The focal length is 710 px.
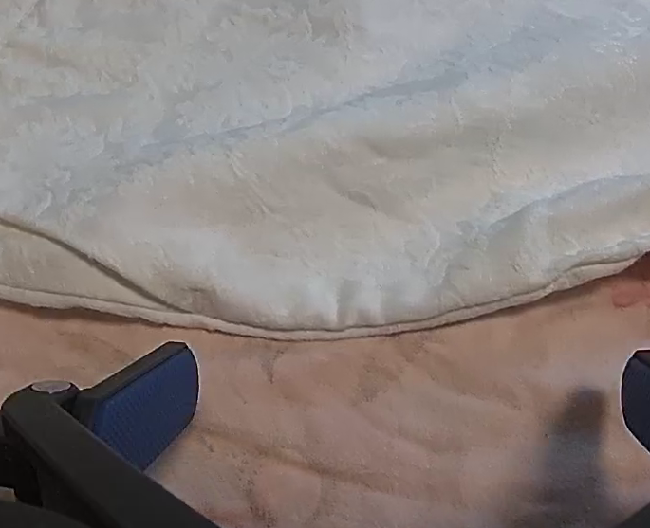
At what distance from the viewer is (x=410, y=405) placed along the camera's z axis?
173 millimetres

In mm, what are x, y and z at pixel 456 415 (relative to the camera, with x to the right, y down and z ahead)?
(31, 38, 170)

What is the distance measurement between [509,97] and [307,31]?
8.1cm

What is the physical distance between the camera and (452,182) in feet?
0.684

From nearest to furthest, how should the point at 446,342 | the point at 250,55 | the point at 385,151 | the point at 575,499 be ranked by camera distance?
the point at 575,499 < the point at 446,342 < the point at 385,151 < the point at 250,55

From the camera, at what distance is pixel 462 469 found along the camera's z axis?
0.533ft

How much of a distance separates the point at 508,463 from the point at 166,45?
0.194 metres

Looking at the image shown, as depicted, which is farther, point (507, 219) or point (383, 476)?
point (507, 219)

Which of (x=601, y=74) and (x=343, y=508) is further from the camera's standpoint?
(x=601, y=74)

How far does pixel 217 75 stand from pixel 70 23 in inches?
3.08

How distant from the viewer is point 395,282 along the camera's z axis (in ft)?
0.614

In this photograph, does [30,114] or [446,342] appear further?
[30,114]

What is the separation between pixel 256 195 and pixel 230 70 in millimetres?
70

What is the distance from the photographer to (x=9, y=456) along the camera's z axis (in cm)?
9.7

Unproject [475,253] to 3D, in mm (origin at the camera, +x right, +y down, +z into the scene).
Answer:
(40, -3, 188)

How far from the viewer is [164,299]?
18.6 cm

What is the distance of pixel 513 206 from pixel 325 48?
0.308ft

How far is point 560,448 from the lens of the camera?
0.162m

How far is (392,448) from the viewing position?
16.7cm

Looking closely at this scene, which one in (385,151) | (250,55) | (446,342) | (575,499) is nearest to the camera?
(575,499)

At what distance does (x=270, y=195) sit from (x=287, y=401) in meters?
0.060

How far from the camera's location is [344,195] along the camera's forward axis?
20.5 centimetres

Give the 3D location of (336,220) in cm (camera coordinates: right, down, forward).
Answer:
(0.3, -1.2, 20.1)
